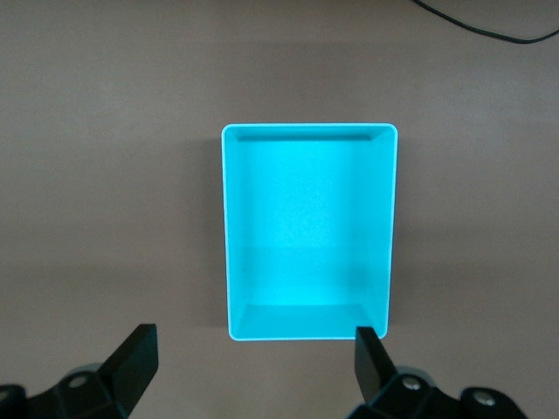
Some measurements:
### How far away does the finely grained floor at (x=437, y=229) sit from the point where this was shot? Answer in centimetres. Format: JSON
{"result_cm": 58.2}

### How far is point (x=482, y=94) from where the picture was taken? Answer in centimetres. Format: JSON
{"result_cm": 54.5}

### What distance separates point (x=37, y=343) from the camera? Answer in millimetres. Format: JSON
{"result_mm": 617}

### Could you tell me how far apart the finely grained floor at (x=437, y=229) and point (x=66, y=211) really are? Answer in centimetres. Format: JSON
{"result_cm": 63.9}

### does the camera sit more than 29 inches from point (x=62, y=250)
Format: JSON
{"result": false}

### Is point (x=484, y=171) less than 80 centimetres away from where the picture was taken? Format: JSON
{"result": true}

